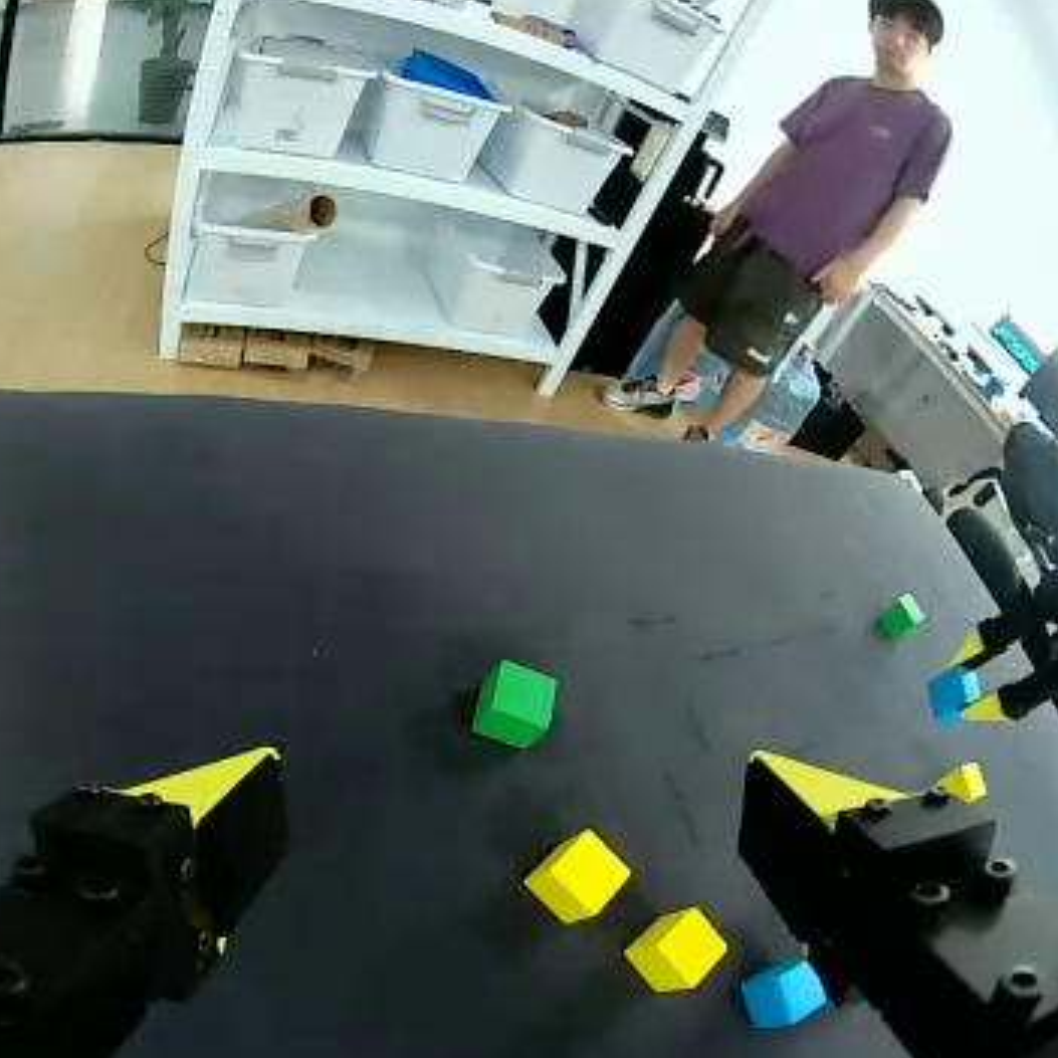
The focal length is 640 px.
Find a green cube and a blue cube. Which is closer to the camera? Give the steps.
Green cube: at (519, 697), depth ≈ 29.7 cm
Blue cube: at (779, 996), depth ≈ 23.0 cm
Depths: 23.0 < 29.7
Closer: blue cube
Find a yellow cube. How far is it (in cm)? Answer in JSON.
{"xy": [580, 875], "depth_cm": 24.5}
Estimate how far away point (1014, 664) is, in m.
0.604
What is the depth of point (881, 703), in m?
0.448
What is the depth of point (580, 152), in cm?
131.5
